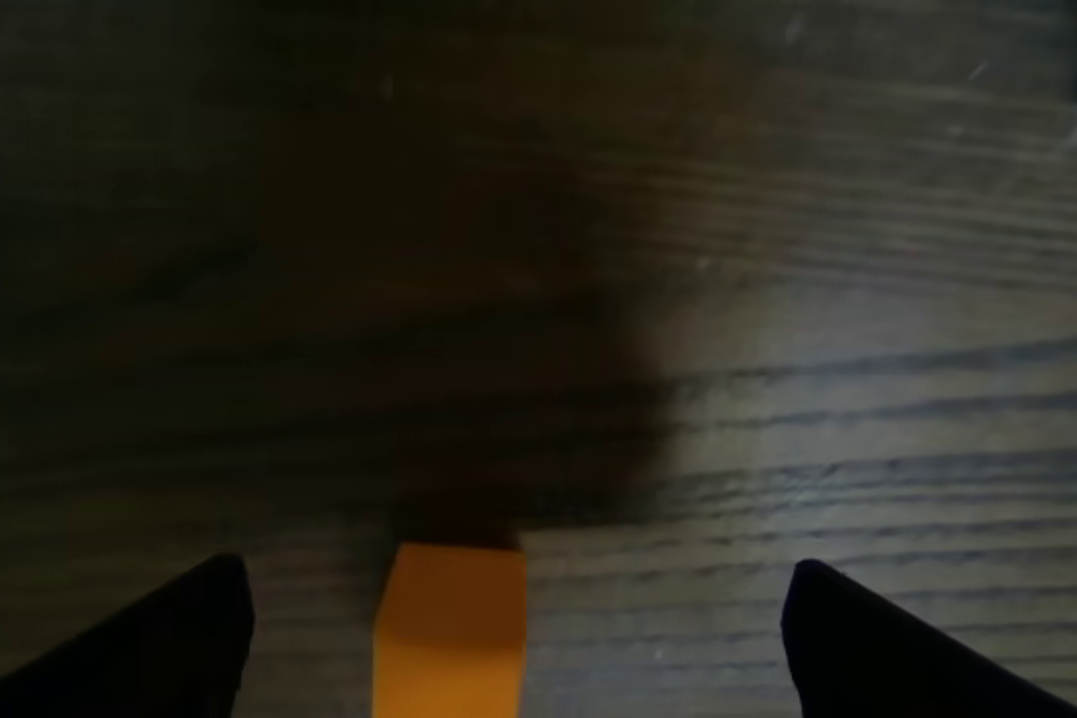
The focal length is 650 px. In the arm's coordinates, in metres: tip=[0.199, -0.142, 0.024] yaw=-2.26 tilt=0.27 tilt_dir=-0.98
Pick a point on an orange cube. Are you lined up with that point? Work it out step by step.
Orange cube: at (453, 629)
Spot straight below the gripper: (507, 500)
Offset right in the image: about -0.009 m
Offset up in the image: about -0.011 m
Image right, in the arm's axes = (cos(yaw), sin(yaw)) = (cos(-2.26), sin(-2.26)) = (-0.636, -0.772)
Image up, in the arm's axes = (-sin(yaw), cos(yaw)) = (0.772, -0.636)
Move = offset right * image right + offset up * image up = -0.009 * (-0.636, -0.772) + (-0.011) * (0.772, -0.636) = (-0.003, 0.014) m
Goal = tip + move = (0.199, -0.142) + (-0.003, 0.014) = (0.196, -0.128) m
Length of the move = sqrt((-0.003)^2 + 0.014^2) = 0.014 m
Lined up (within 0.02 m)? 0.014 < 0.02, so yes
